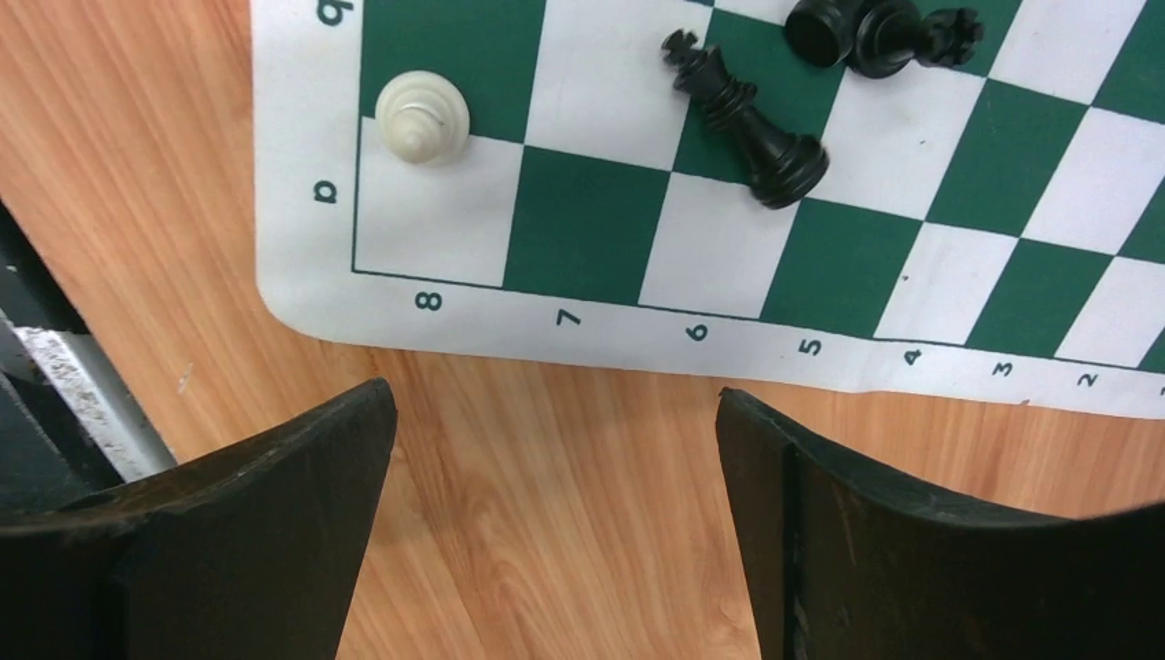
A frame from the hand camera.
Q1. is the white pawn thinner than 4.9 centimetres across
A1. yes

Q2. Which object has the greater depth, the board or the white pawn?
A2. the board

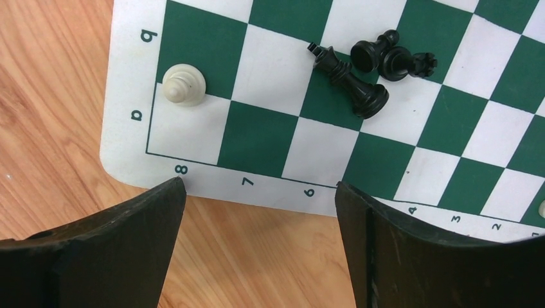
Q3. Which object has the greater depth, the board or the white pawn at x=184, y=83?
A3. the board

